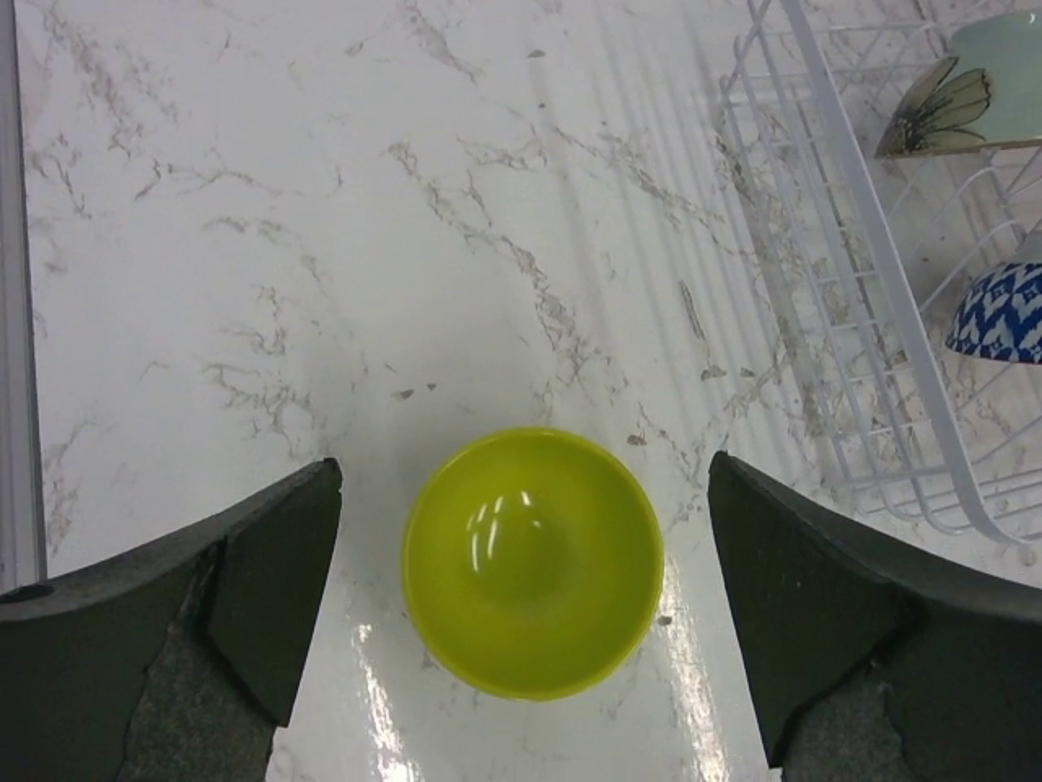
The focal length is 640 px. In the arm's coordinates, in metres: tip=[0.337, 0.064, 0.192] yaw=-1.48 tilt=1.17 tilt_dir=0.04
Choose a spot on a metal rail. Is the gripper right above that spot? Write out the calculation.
Metal rail: pixel (13, 326)
Going straight down, the gripper lands at: (485, 528)
Gap right in the picture ≈ -0.234 m
Gap up in the picture ≈ 0.096 m
Picture right, in the arm's axes = (cos(yaw), sin(yaw)) = (cos(-1.48), sin(-1.48)) = (0.091, -0.996)
Picture up, in the arm's axes = (-sin(yaw), cos(yaw)) = (0.996, 0.091)
Move = gap right × picture right + gap up × picture up = -0.234 × (0.091, -0.996) + 0.096 × (0.996, 0.091) = (0.074, 0.242) m
Goal = tip + move = (0.337, 0.064) + (0.074, 0.242) = (0.411, 0.306) m
Distance to move = √(0.074² + 0.242²) = 0.253 m
Lined up (within 0.02 m)? 0.253 ≥ 0.02, so no
